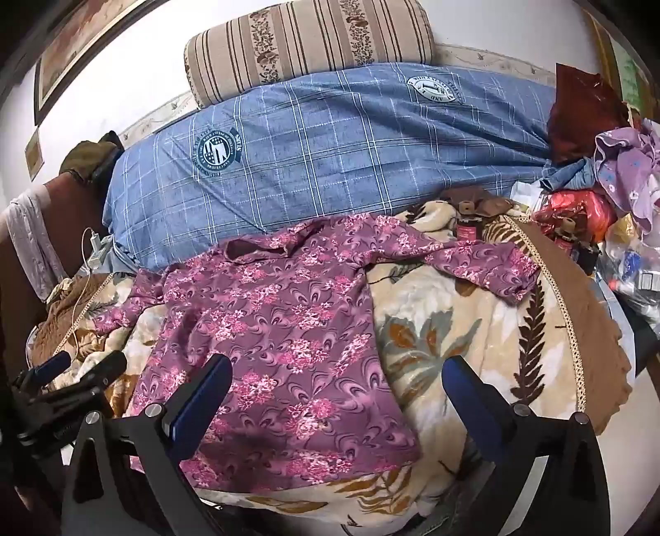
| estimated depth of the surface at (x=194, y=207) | 584 millimeters |
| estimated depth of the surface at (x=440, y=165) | 526 millimeters |
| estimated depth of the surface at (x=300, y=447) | 221 millimeters |
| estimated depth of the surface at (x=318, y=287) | 410 millimeters |
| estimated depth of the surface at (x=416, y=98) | 468 millimeters |
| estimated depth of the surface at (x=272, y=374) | 293 millimeters |
